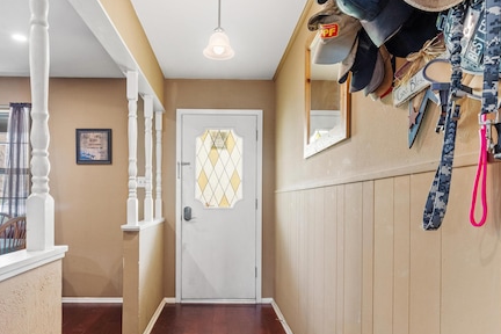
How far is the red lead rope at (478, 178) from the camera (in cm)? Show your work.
Endpoints: (480, 115), (480, 227)
True span ≈ 23.2 cm
Span in the image = 227 − 115 = 112 px
Focal length ≈ 350 px
Depth = focal length × true span / span in the image = 350 × 23.2 / 112 = 72.5 cm
